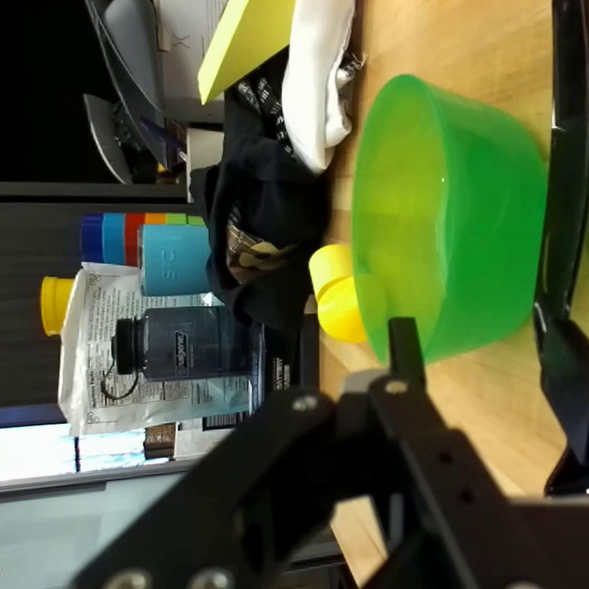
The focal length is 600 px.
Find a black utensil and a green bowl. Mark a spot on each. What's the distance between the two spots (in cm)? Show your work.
Black utensil: pixel (568, 164), depth: about 20.0 cm
Green bowl: pixel (494, 213), depth: about 19.9 cm
Offset across the image: about 3.0 cm
Depth offset = 20.0 - 19.9 = 0.1 cm
Distance = sqrt(offset across the image^2 + depth offset^2) = sqrt(3.0^2 + 0.1^2) = 3.0 cm
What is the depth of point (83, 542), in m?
3.117
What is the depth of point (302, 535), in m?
0.115
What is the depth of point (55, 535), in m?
3.136
